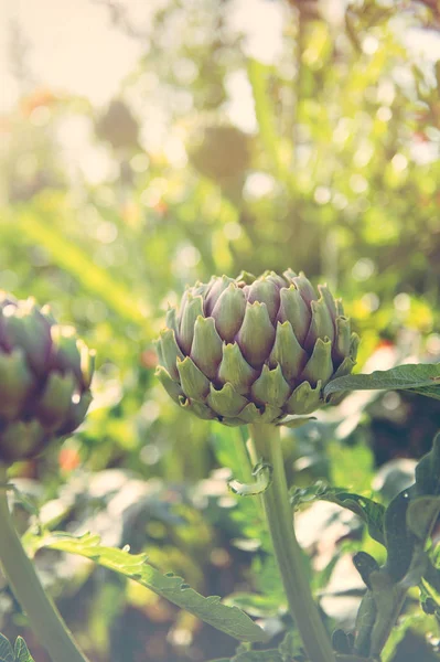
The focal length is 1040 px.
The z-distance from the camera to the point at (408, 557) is 54.7 centimetres.
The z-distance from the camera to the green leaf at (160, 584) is 54.1 centimetres.
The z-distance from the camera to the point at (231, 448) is 73.7 centimetres.
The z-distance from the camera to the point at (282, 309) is 53.7 centimetres.
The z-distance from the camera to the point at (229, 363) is 52.8 centimetres.
